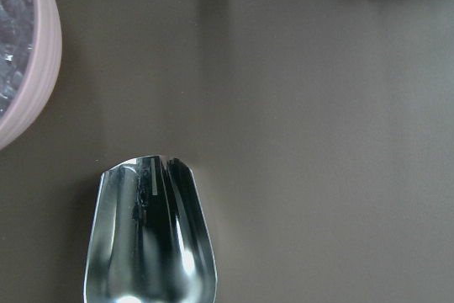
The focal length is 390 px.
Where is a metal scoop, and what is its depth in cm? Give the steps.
Location: (150, 265)
Edges: (86, 256), (216, 273)
Size in the image = √((216 − 86)² + (273 − 256)²) = 131 px
Real size ≈ 9.9 cm
Depth = focal length × real size ÷ size in the image = 390 × 9.9 ÷ 131 = 29.5 cm
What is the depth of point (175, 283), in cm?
30.7
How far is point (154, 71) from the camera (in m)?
0.318
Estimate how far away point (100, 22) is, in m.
0.315
